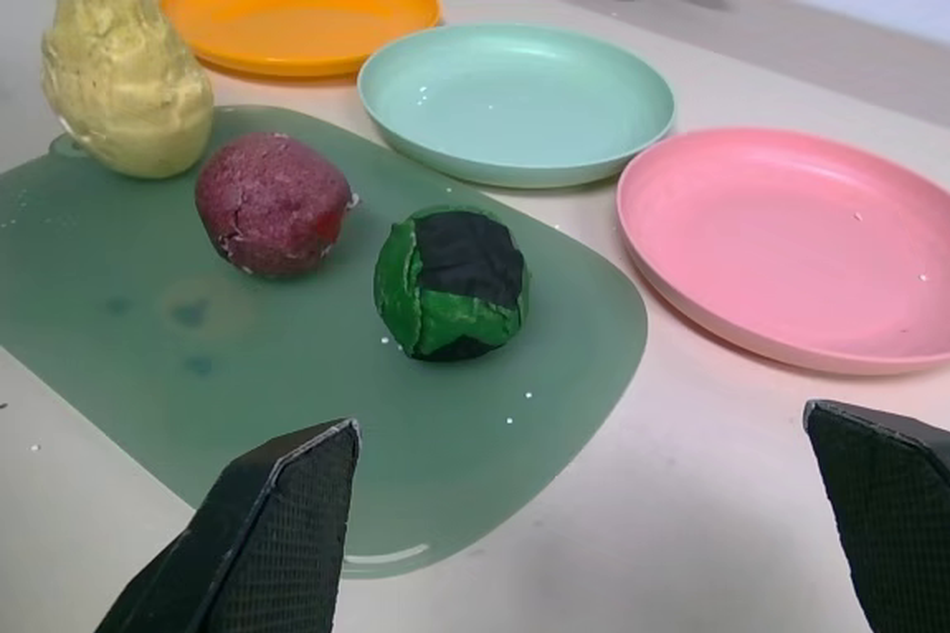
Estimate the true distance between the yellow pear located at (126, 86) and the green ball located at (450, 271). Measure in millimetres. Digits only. 187
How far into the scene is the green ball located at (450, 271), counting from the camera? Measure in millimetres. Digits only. 229
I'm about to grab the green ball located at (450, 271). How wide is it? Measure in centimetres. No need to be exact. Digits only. 6
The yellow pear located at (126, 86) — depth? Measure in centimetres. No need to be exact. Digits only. 29
